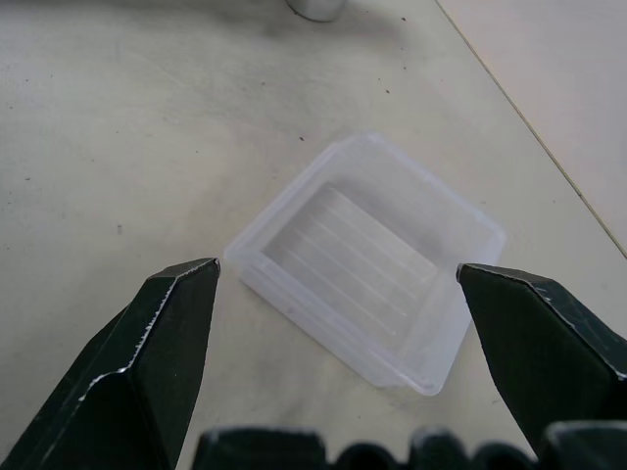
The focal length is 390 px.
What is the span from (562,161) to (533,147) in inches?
1.06

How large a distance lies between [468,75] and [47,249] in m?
0.334

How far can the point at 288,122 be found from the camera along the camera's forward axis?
24.6 cm

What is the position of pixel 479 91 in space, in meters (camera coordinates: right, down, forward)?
(0.144, -0.121, 0.328)

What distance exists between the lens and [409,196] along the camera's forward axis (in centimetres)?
24.5

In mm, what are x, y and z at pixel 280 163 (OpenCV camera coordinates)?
(-17, -42, 229)

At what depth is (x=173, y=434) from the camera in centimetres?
7.0

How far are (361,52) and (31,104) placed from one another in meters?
0.225

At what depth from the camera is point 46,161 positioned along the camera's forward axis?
185 millimetres

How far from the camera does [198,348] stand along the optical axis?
0.283 feet

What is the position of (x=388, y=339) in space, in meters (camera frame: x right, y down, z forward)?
(0.039, 0.053, 0.194)

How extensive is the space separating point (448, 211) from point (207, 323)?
19.5cm

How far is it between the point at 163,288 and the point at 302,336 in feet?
0.389

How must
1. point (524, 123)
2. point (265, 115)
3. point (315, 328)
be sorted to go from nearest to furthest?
point (315, 328) → point (265, 115) → point (524, 123)

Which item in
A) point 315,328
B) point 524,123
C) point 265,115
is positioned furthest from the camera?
point 524,123

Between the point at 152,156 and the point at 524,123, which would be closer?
the point at 152,156

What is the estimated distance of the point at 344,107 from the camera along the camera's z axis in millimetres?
268

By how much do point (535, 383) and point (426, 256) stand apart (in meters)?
0.158

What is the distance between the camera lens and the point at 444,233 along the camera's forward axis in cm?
24.0

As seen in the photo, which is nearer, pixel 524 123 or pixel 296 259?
pixel 296 259

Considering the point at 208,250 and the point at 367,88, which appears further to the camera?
the point at 367,88

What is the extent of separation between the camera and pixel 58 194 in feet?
0.588

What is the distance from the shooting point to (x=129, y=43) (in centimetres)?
23.7
